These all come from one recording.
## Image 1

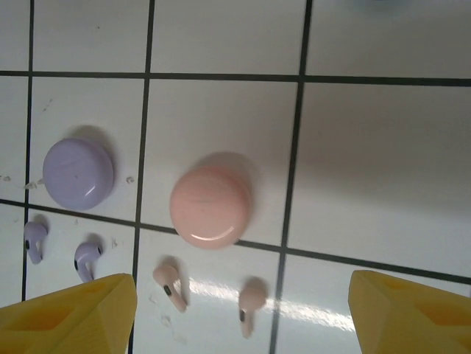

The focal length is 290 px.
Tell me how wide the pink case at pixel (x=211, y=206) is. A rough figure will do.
about 5 centimeters
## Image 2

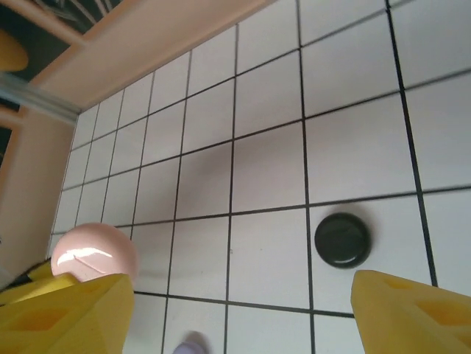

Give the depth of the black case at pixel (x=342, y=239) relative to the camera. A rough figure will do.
about 25 centimeters
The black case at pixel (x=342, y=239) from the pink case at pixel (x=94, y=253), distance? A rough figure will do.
about 19 centimeters
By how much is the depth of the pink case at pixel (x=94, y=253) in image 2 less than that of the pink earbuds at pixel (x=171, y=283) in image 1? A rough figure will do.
3 centimeters
